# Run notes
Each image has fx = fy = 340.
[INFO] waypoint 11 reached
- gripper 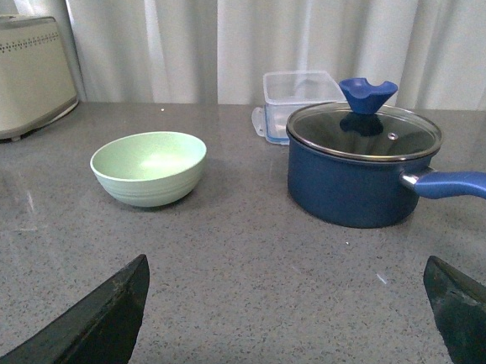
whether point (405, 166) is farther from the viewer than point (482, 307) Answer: yes
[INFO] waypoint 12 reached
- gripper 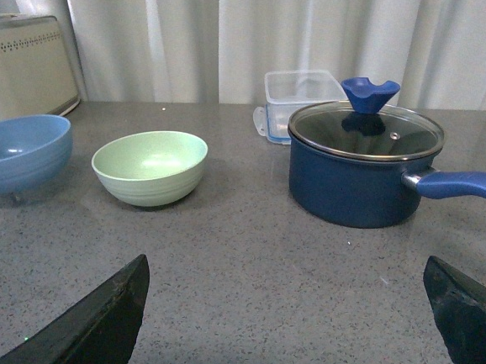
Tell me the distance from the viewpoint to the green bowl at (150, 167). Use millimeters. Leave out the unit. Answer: 457
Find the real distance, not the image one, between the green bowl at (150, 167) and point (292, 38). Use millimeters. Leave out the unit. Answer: 430
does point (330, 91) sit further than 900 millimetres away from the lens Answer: no
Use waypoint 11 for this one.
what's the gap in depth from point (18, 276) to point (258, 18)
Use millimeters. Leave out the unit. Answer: 362
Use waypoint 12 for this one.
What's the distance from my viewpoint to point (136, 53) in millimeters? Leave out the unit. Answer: 736
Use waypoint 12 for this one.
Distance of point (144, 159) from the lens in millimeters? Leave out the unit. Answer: 457
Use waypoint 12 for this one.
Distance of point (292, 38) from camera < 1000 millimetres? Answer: yes
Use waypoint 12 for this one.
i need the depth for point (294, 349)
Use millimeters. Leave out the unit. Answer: 239
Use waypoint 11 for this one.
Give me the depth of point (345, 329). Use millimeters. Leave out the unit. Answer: 253
